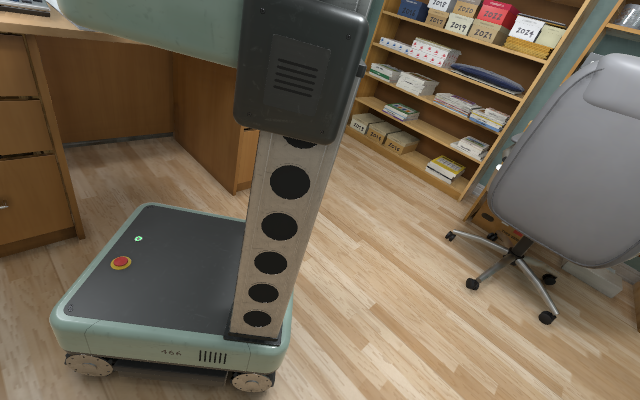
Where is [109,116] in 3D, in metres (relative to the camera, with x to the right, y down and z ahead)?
(-1.133, -0.449, 1.594)

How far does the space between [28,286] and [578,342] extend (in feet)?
7.305

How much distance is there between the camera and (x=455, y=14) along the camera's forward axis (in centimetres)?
195.0

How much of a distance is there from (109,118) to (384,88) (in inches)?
84.59

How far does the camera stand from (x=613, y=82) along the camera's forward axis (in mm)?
917

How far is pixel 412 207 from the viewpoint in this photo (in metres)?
2.009

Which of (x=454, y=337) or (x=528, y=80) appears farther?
(x=528, y=80)

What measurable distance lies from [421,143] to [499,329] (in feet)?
5.563

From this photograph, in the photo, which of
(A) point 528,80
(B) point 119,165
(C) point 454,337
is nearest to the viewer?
(C) point 454,337

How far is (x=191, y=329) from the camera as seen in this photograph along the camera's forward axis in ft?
2.362

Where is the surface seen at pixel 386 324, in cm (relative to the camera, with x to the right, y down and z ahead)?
(26.8, 50.1, 119.2)

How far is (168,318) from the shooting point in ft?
2.385

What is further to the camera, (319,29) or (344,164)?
(344,164)

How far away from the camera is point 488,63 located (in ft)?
7.010

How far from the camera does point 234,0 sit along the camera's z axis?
0.336m

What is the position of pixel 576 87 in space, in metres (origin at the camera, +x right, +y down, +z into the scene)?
(0.865, -0.379, 0.999)

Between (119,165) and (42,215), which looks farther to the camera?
(119,165)

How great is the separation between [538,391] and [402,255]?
0.734m

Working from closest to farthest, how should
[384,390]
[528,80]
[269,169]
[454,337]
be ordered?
[269,169]
[384,390]
[454,337]
[528,80]

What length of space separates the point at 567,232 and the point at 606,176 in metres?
0.251

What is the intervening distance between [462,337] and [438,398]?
31.8 cm

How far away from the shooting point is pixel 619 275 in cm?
195.9

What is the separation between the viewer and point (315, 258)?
138.7cm
